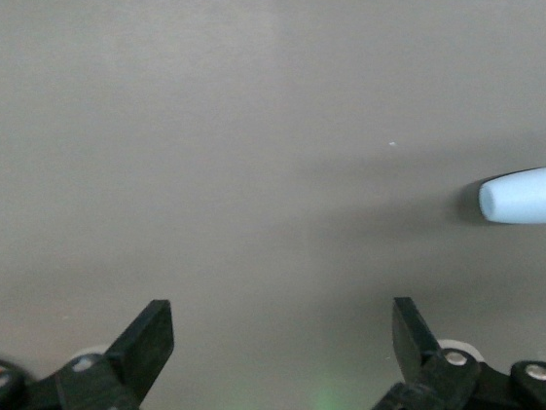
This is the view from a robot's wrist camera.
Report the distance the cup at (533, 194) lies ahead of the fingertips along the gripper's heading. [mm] About 321 millimeters, forward only.
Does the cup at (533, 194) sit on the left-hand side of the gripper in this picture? No
